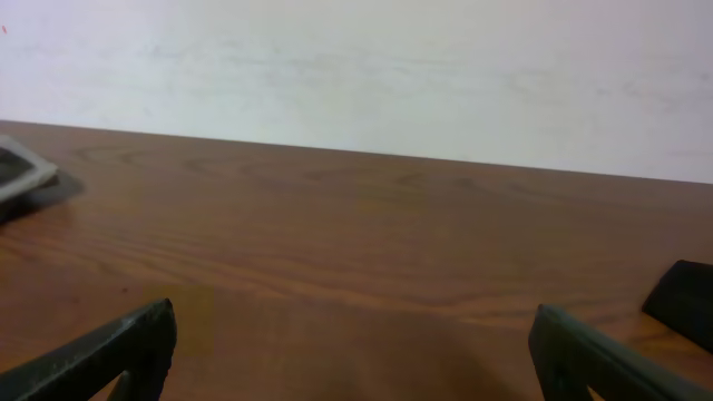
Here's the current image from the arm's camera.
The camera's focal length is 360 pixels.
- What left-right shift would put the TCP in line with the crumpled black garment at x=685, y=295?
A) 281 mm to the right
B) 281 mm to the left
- A)
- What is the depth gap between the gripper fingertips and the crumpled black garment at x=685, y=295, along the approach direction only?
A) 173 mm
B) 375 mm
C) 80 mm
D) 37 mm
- A)
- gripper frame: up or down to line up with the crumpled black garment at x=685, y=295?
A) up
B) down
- B)
